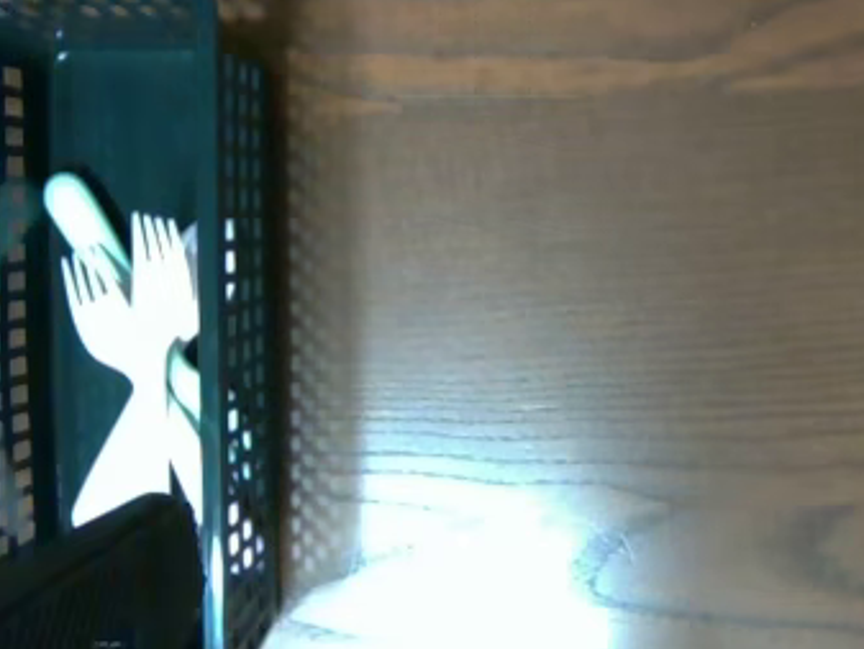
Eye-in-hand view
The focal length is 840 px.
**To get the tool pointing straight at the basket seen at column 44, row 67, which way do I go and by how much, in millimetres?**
left by 226 / up by 0

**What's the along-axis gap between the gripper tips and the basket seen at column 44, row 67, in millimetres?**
289

